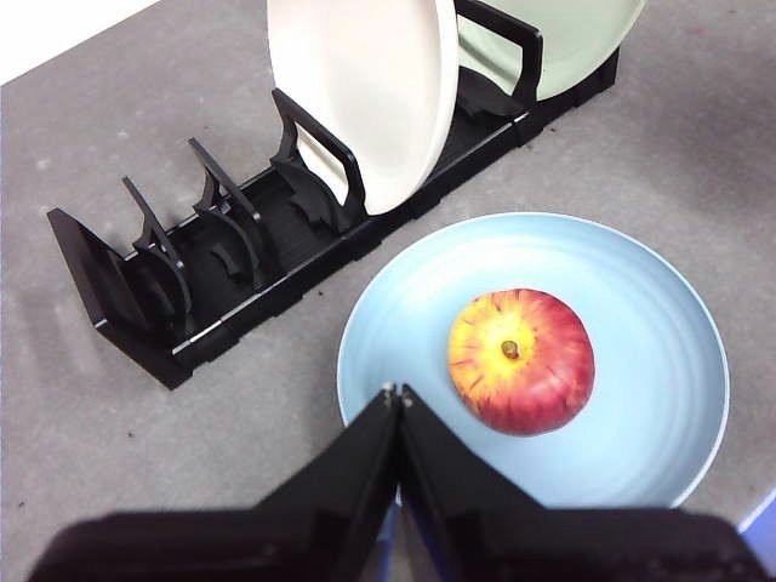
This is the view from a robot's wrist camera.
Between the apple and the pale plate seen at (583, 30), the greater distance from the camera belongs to the pale plate.
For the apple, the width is 66mm.
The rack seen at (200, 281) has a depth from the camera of 388mm.
